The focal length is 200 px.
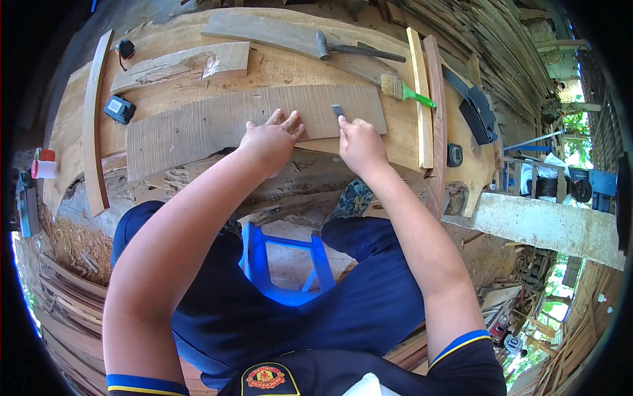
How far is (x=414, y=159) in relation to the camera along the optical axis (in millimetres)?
506

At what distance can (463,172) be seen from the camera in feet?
1.951

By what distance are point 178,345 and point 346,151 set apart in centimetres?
44.2

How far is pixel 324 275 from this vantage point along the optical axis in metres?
0.687

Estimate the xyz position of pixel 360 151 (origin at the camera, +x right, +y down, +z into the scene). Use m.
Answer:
(0.068, -0.090, 0.333)

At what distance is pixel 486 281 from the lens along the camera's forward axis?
1.821m

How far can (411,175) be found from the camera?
2.716ft

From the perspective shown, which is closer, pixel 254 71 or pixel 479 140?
pixel 254 71

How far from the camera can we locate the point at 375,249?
1.471ft

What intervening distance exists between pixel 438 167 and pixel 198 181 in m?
0.558

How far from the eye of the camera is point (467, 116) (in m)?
0.589

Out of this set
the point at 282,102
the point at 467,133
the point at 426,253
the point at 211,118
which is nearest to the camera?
the point at 426,253

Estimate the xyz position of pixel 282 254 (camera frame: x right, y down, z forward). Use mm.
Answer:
(-178, 238, 927)

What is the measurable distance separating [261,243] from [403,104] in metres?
0.664

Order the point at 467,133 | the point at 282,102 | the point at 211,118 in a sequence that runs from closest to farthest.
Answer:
the point at 211,118, the point at 282,102, the point at 467,133

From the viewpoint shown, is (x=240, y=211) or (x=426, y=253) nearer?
(x=426, y=253)

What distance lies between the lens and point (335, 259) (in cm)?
101.9

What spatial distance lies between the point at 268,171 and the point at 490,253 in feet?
8.935

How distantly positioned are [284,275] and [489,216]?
985 mm

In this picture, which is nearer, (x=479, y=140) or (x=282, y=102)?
(x=282, y=102)

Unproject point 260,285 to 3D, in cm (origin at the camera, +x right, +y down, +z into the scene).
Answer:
(-16.8, 22.8, 52.2)

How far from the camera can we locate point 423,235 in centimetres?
28.5

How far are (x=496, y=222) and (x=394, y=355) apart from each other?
1033 mm
